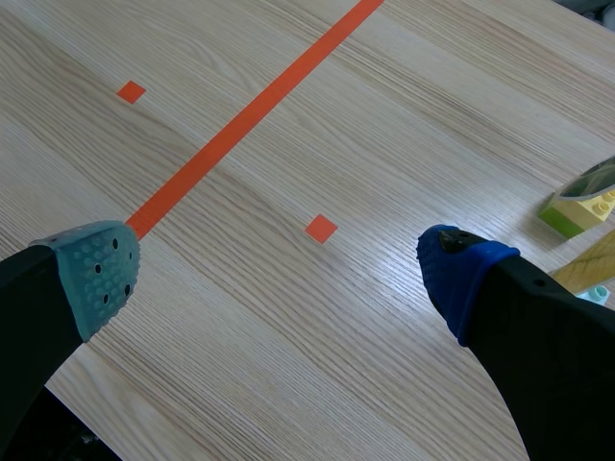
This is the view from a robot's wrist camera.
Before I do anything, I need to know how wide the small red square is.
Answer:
0.020 m.
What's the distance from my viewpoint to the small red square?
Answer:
0.317 m.
